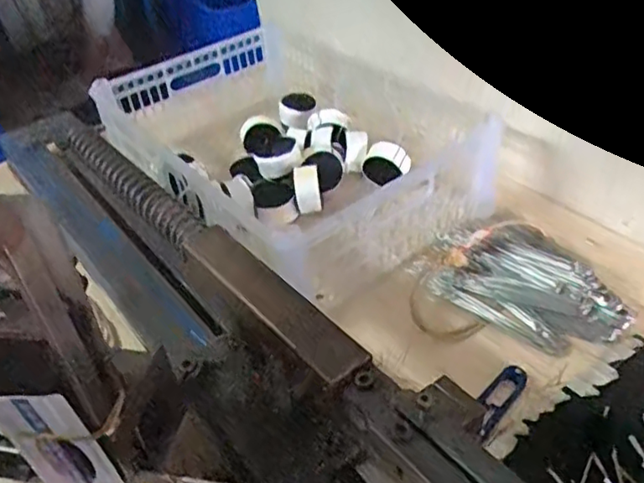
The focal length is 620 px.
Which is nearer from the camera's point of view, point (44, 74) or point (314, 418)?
point (314, 418)

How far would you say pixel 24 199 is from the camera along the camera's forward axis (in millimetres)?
282

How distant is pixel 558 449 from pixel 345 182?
1.240 feet

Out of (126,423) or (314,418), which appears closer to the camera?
(126,423)

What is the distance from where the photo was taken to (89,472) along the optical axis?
36.1cm

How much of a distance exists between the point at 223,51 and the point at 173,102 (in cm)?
8.9

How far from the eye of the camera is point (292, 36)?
804 mm

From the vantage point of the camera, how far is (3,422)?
13.33 inches

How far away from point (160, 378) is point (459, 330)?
0.880ft

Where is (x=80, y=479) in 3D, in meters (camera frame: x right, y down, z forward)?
(-0.143, 0.141, 0.366)

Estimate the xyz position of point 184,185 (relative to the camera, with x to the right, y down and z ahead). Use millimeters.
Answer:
(-144, -58, 641)

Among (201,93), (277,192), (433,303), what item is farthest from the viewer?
(201,93)

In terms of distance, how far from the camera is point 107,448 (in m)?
0.351

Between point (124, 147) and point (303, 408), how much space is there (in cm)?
41.6

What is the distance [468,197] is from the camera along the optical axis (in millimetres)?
633

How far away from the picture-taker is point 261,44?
0.795 meters

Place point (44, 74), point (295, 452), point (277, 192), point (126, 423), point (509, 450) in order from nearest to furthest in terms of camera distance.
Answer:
1. point (126, 423)
2. point (295, 452)
3. point (509, 450)
4. point (277, 192)
5. point (44, 74)

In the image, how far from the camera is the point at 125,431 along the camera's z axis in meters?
0.358

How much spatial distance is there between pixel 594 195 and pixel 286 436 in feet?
1.386

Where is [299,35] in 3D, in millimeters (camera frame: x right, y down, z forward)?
(-29, -267, 800)

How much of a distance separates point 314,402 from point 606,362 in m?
0.250

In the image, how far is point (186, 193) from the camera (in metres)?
0.638
